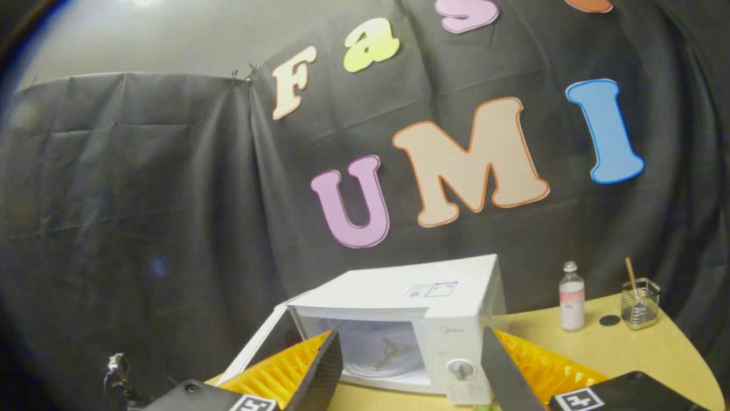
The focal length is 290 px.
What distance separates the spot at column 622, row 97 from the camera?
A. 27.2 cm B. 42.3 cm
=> B
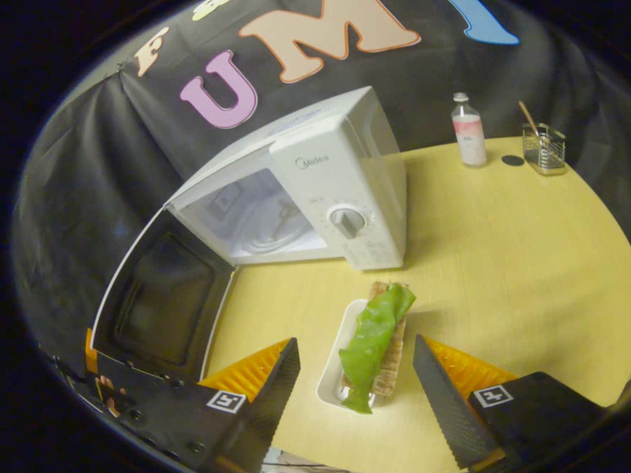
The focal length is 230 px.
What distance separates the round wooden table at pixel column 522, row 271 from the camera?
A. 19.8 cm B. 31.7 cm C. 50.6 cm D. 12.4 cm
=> A
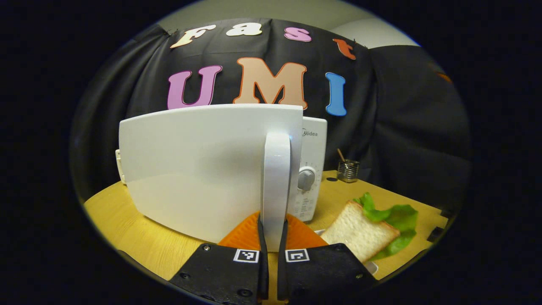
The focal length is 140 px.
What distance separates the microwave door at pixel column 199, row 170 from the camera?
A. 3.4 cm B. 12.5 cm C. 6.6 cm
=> B
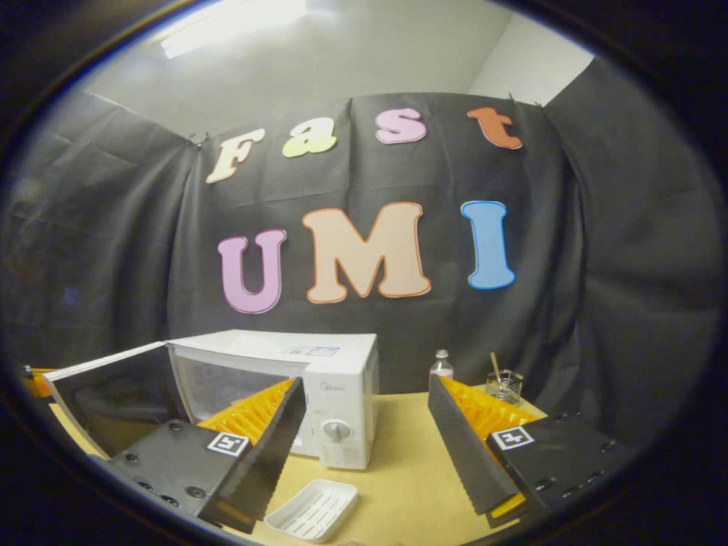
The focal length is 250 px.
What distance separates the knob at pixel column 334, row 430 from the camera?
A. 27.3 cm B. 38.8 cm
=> A
